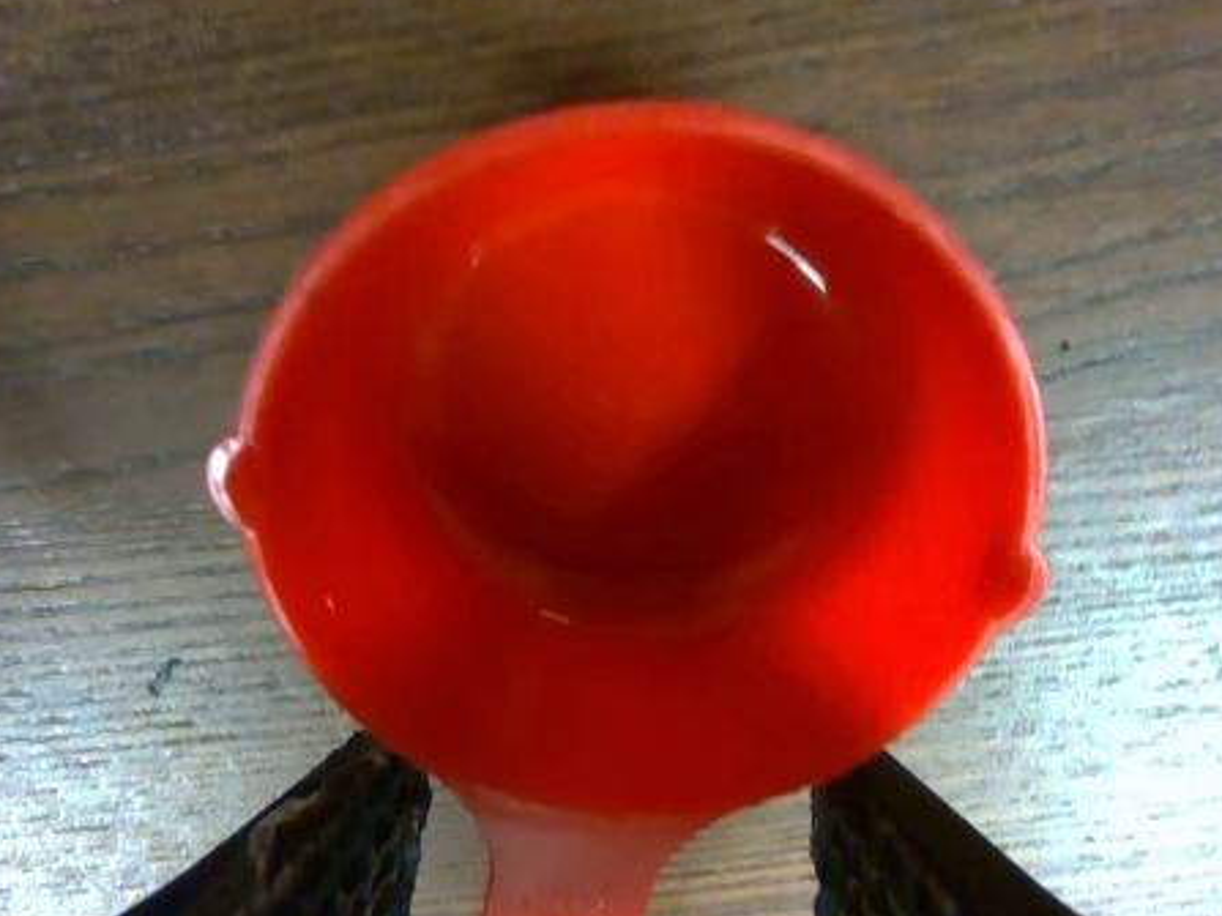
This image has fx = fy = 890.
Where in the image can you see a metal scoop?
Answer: No metal scoop visible
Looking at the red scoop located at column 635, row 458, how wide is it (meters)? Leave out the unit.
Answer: 0.061
